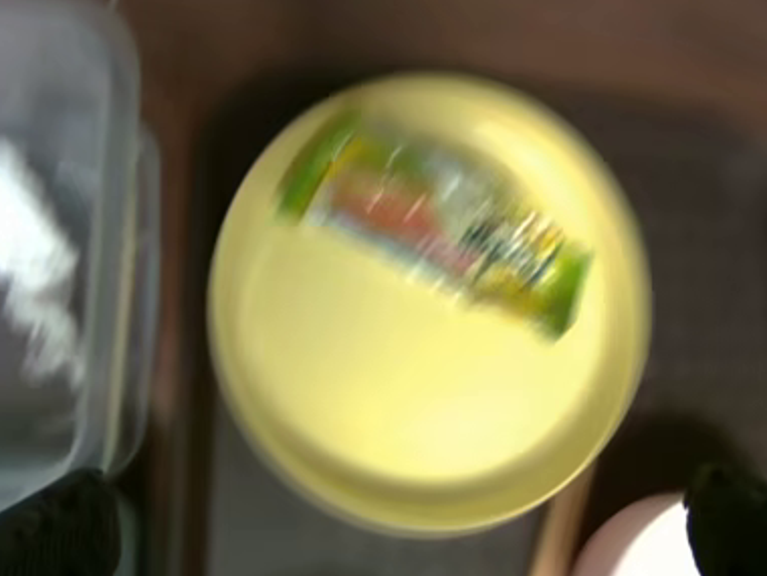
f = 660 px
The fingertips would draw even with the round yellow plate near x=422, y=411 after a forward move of 0.15 meters.
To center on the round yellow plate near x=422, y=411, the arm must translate right.
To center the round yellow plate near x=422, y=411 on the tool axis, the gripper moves 0.01 meters right and 0.11 meters down.
